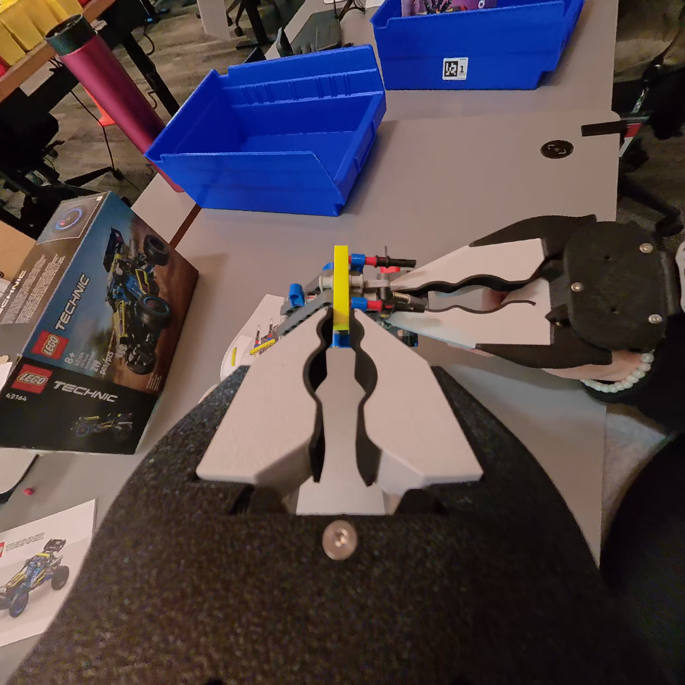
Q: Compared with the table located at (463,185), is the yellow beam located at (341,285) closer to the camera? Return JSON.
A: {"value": true}
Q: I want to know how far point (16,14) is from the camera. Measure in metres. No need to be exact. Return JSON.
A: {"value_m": 1.08}
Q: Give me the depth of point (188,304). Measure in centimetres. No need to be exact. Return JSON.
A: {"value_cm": 41}
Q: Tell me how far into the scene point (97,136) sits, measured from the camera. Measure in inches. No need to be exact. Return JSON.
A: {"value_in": 101}
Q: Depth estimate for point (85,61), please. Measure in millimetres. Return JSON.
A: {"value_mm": 373}
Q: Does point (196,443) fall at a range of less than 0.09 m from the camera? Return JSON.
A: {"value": true}
